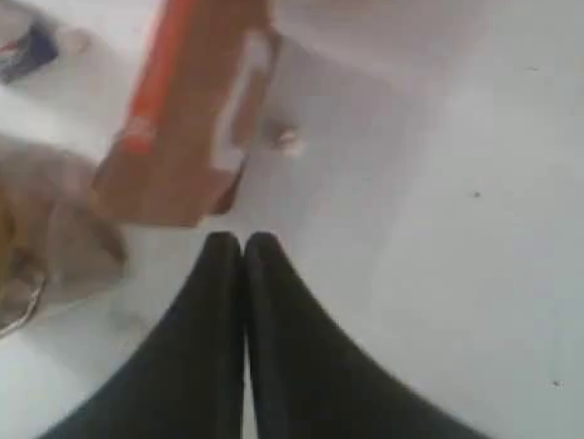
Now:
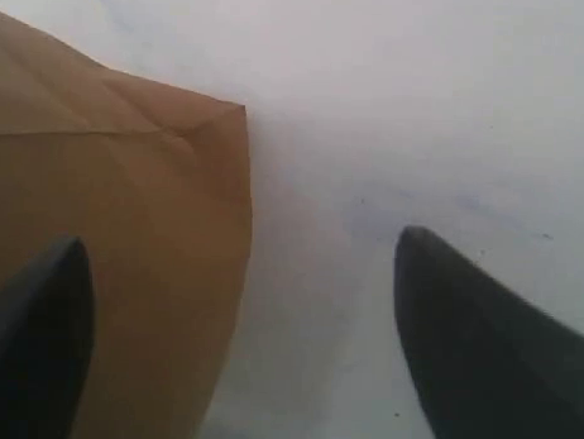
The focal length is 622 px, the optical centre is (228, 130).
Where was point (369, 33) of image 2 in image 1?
out of view
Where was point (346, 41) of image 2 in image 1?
out of view
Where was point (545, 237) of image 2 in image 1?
out of view
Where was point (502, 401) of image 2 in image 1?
on the gripper
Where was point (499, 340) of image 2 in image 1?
on the gripper
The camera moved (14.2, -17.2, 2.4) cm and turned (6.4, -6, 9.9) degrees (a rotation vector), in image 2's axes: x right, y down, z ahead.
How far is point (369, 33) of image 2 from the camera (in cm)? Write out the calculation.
Same point in image 1: out of view, so can't triangulate
Depth ≈ 38.4 cm
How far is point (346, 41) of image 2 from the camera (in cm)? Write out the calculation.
Same point in image 1: out of view, so can't triangulate
Depth ≈ 38.7 cm
